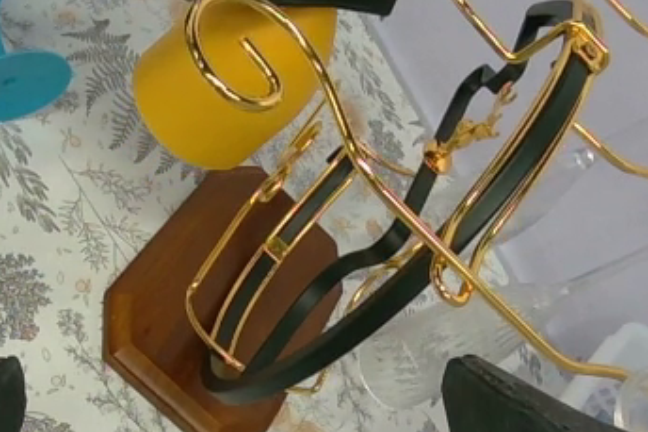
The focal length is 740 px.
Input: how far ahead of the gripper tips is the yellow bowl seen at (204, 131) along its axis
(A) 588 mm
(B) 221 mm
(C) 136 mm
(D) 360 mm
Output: B
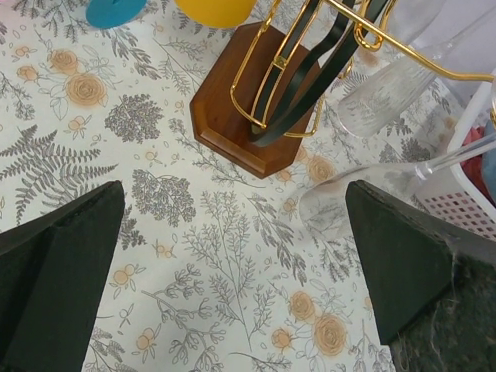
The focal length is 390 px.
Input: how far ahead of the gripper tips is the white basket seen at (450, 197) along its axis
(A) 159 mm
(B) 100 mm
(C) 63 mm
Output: A
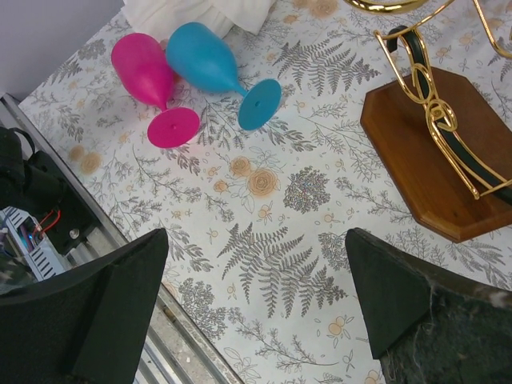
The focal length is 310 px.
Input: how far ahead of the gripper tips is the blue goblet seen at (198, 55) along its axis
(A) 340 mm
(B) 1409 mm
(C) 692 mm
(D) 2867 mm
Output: A
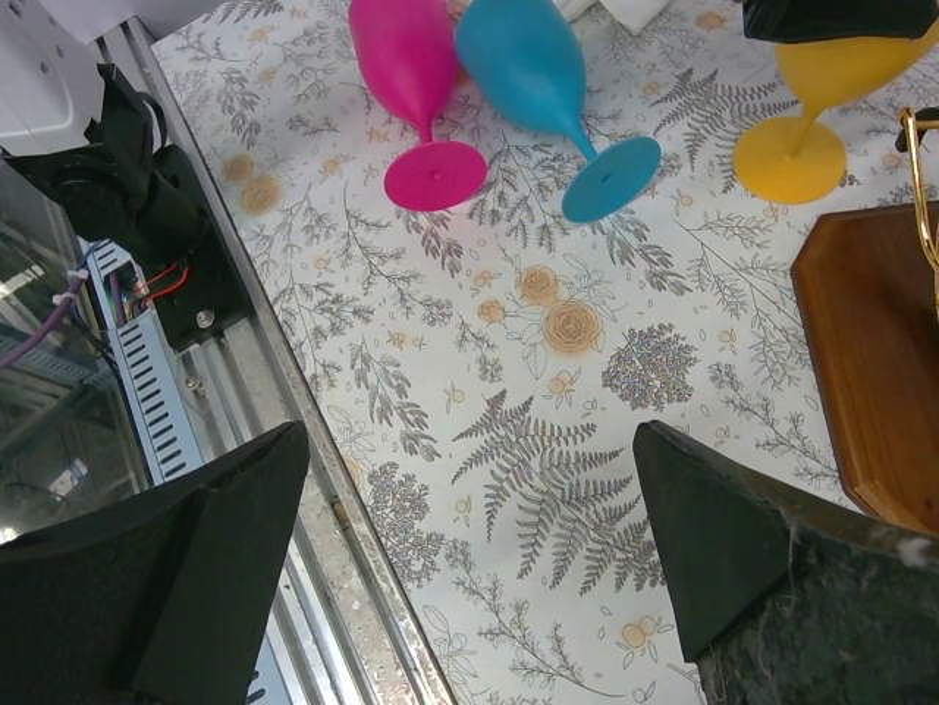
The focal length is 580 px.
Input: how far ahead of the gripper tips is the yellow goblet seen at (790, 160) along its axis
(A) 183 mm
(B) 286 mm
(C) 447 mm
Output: B
